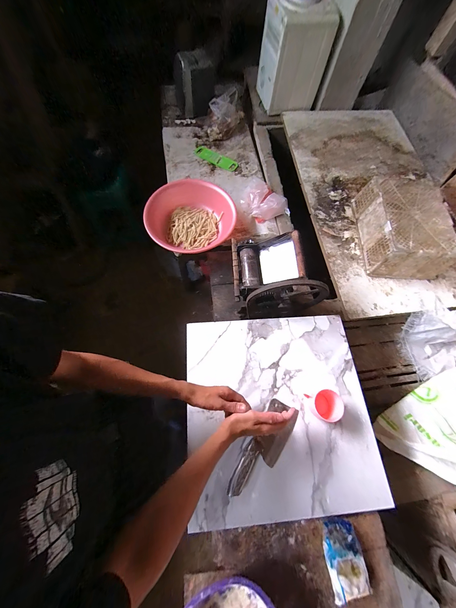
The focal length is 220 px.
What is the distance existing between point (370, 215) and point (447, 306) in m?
0.534

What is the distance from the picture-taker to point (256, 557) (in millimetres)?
503

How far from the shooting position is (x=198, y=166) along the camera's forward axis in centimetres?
131.9

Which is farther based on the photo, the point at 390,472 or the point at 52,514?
the point at 390,472

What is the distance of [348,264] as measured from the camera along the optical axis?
106.9 centimetres

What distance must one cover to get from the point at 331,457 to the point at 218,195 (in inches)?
44.51

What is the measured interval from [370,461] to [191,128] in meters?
1.933

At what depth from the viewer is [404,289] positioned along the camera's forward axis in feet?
3.366

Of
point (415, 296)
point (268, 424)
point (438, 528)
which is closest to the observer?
point (268, 424)

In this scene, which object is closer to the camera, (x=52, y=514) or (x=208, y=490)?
(x=52, y=514)

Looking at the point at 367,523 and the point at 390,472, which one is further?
the point at 390,472

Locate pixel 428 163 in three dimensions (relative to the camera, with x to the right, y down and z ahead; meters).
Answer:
(1.234, -0.867, 1.368)

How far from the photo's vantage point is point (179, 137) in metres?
1.435

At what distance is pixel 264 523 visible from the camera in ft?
1.702

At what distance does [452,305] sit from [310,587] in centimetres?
115.2

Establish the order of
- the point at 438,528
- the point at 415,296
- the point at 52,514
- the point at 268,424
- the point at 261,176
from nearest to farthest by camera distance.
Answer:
1. the point at 52,514
2. the point at 268,424
3. the point at 438,528
4. the point at 415,296
5. the point at 261,176

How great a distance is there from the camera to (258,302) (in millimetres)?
776

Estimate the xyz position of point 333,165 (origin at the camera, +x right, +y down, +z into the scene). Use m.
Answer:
(0.631, -0.827, 1.328)

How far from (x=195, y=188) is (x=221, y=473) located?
1.149 meters

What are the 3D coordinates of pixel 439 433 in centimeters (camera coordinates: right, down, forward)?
(78.2, 47.7, 82.0)

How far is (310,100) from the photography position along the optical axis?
144.8 cm

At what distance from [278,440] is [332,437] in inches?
5.64

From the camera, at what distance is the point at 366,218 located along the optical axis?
108.7 cm
